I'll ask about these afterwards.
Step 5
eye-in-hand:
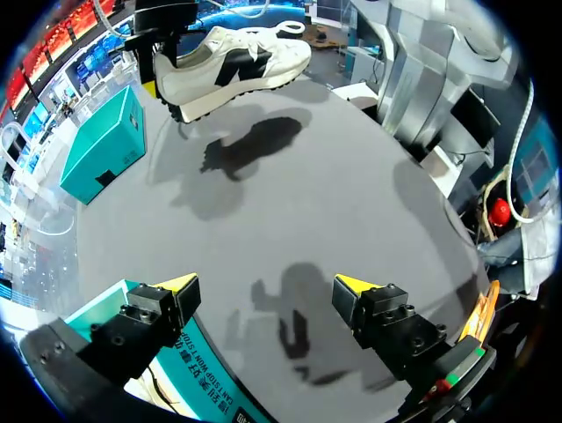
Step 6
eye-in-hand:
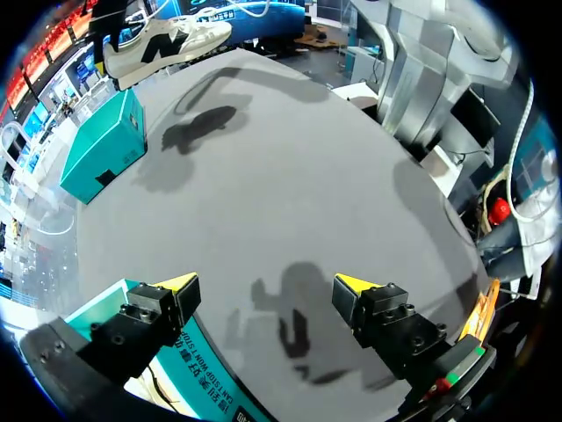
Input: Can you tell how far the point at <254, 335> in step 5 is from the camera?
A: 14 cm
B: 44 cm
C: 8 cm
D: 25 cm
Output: D
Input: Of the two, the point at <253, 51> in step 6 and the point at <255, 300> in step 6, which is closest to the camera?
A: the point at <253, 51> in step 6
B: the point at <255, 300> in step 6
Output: B
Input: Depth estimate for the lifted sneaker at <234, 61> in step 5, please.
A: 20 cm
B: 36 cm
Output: A
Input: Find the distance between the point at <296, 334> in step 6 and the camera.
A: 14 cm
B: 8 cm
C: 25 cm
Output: C
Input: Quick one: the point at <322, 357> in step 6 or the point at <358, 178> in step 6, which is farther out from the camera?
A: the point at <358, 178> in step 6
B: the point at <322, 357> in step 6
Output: A
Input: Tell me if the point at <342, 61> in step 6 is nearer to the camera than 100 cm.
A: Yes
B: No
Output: B
